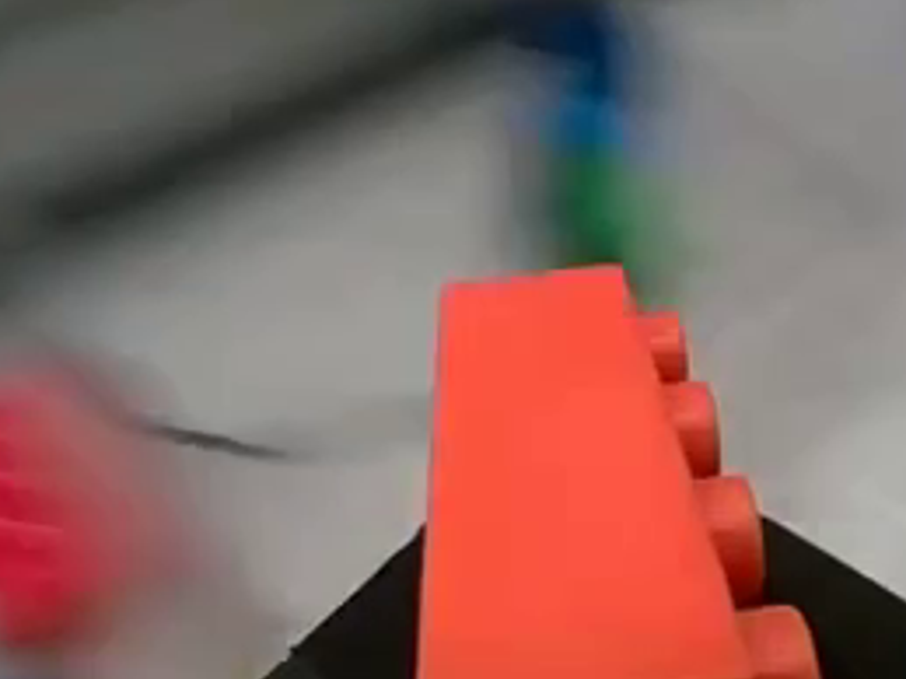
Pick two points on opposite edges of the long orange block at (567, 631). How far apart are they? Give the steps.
Real size: about 2.4 cm
Endpoints: (418, 631), (809, 631)
Size in pixels = 809 - 418 = 391 px
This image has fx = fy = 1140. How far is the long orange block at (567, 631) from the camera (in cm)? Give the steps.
Depth = focal length * real size / size in pixels = 1140 * 2.4 / 391 = 7.0 cm
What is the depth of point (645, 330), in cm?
10.3
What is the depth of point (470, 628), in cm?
6.7
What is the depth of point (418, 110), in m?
0.38
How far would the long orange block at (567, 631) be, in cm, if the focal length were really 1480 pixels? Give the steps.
Depth = focal length * real size / size in pixels = 1480 * 2.4 / 391 = 9.1 cm
